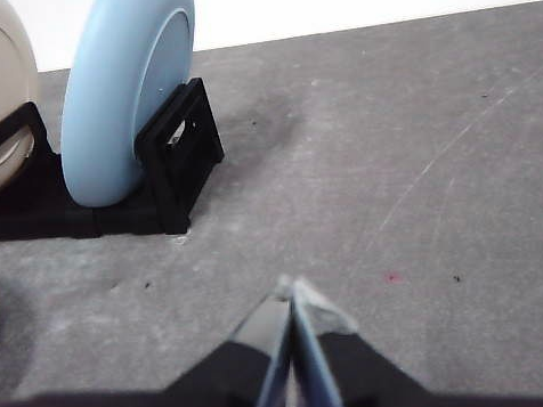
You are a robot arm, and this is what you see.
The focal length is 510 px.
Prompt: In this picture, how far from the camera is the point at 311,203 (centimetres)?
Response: approx. 38.6 centimetres

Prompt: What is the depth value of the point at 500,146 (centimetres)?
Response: approx. 39.6 centimetres

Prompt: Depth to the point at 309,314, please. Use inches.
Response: approx. 4.3 inches

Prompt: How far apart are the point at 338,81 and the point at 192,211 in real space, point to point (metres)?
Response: approx. 0.261 metres

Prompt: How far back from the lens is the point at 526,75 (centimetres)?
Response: approx. 49.0 centimetres

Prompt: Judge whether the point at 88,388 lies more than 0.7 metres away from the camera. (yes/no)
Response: no

